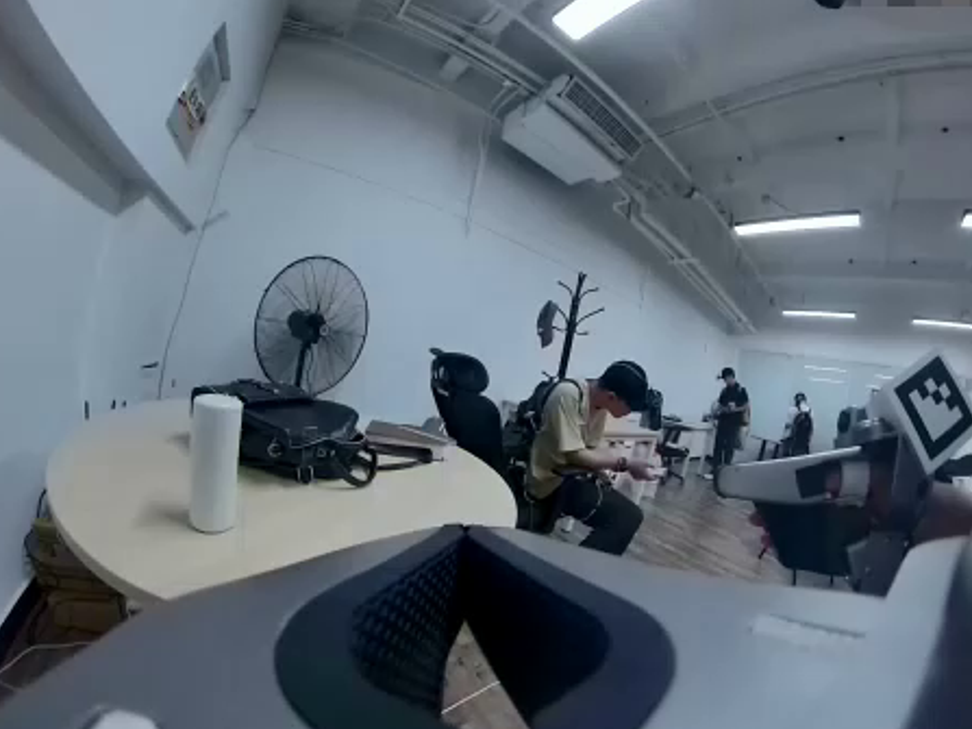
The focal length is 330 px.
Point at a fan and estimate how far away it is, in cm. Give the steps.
Location: (314, 310)
Edge pixels: (255, 325), (366, 325)
Span in the image = 366 − 255 = 111 px
Actual span ≈ 60.1 cm
Depth = focal length × actual span / span in the image = 330 × 60.1 / 111 = 178.7 cm
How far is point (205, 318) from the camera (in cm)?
157.7
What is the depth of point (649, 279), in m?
3.704
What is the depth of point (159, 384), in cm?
143.8
